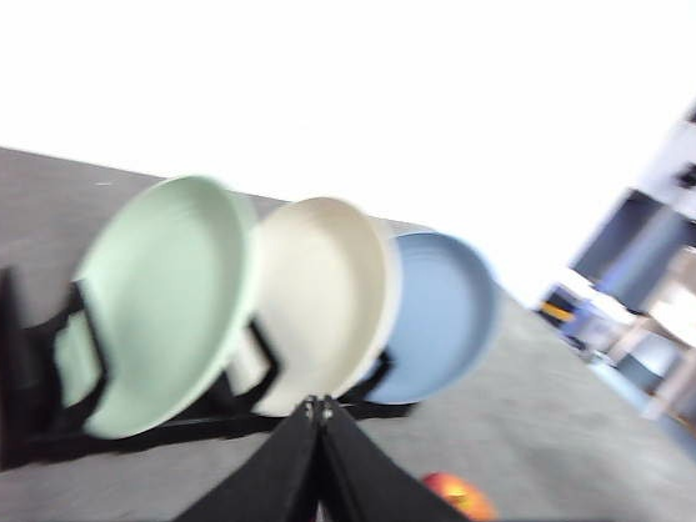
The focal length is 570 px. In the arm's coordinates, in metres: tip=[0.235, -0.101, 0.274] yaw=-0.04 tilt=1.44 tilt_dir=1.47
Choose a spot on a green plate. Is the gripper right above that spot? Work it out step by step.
Green plate: at (165, 277)
Where the gripper would land: below the picture
Offset right in the picture ≈ -0.061 m
Offset up in the picture ≈ 0.288 m
Picture right, in the arm's axes = (cos(yaw), sin(yaw)) = (cos(-0.04), sin(-0.04)) = (0.999, -0.040)
Picture up, in the arm's axes = (-sin(yaw), cos(yaw)) = (0.040, 0.999)
Move = offset right * picture right + offset up * picture up = -0.061 * (0.999, -0.040) + 0.288 * (0.040, 0.999) = (-0.049, 0.290) m
New position = tip + move = (0.235, -0.101) + (-0.049, 0.290) = (0.186, 0.189) m
Distance to move = sqrt((-0.049)^2 + 0.290^2) = 0.294 m
Lined up (within 0.02 m)? 0.294 >= 0.02, so no
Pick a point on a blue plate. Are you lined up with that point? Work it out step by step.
Blue plate: at (442, 331)
Where the gripper would land: below the picture
Offset right in the picture ≈ 0.202 m
Offset up in the picture ≈ 0.375 m
Picture right, in the arm's axes = (cos(yaw), sin(yaw)) = (cos(-0.04), sin(-0.04)) = (0.999, -0.040)
Picture up, in the arm's axes = (-sin(yaw), cos(yaw)) = (0.040, 0.999)
Move = offset right * picture right + offset up * picture up = 0.202 * (0.999, -0.040) + 0.375 * (0.040, 0.999) = (0.217, 0.367) m
New position = tip + move = (0.235, -0.101) + (0.217, 0.367) = (0.452, 0.266) m
Distance to move = sqrt(0.217^2 + 0.367^2) = 0.426 m
Lined up (within 0.02 m)? 0.426 >= 0.02, so no
